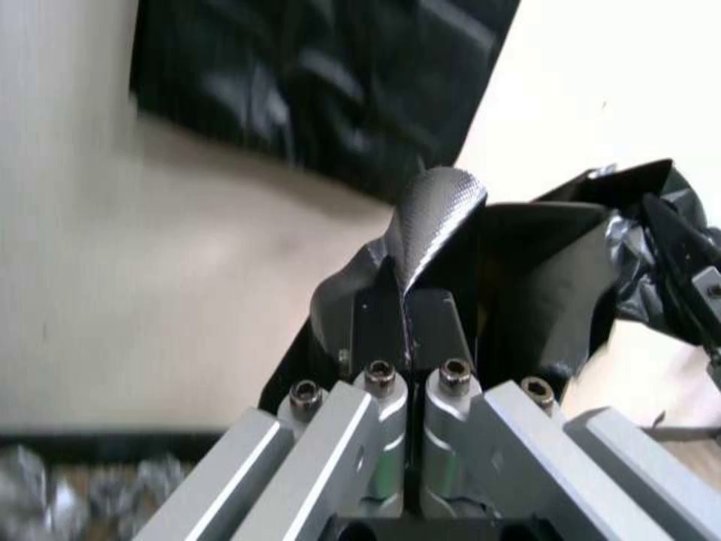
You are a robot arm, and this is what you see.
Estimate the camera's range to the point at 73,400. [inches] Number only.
17.1

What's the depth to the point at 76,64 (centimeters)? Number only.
30.1

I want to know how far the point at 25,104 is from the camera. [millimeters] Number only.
301

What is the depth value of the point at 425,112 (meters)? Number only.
0.377

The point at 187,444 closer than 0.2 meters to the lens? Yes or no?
No.

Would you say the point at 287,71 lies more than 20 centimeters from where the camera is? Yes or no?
Yes.

